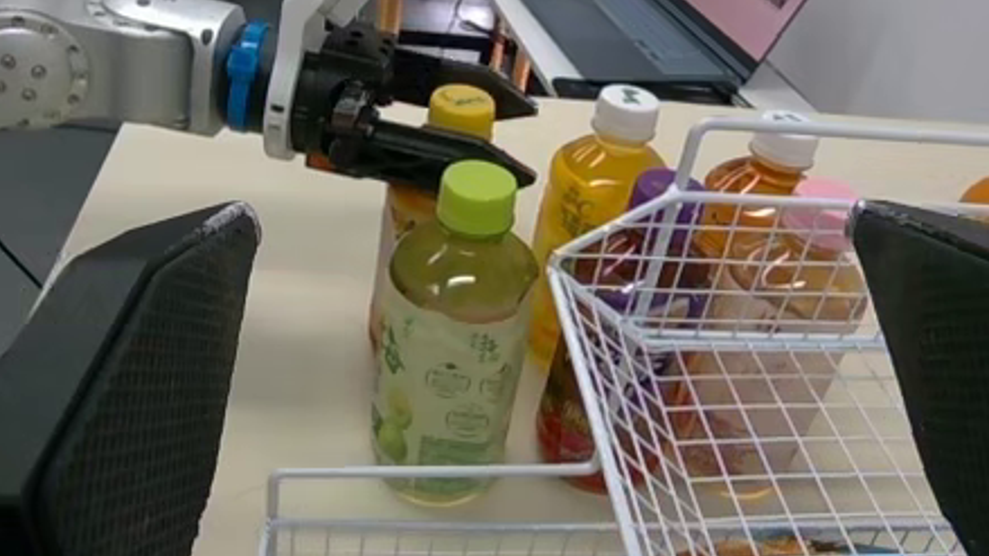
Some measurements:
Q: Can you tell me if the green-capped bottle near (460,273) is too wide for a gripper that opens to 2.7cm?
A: Yes
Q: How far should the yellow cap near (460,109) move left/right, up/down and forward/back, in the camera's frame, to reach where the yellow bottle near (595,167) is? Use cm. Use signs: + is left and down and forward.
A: (-6.5, +2.7, +2.9)
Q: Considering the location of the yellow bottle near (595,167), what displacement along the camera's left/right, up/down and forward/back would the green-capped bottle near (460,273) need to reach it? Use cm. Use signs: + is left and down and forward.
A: (-6.4, -4.1, +8.3)
